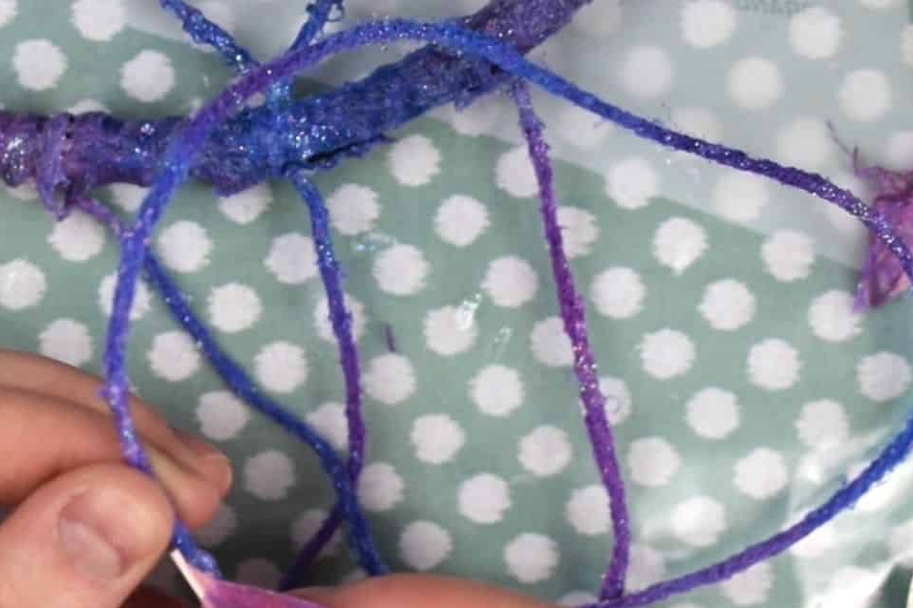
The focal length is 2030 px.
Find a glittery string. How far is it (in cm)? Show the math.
Position in the image: (580, 349)
Endpoints: (520, 83), (623, 590)
Span in the image = sqrt((623 - 520)^2 + (590 - 83)^2) = 517 px
Physical span ≈ 11.5 cm
Distance from the camera = focal length * physical span / span in the image = 2030 * 11.5 / 517 = 45.2 cm
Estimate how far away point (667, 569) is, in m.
0.466
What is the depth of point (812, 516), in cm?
45.3
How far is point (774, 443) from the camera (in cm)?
46.3
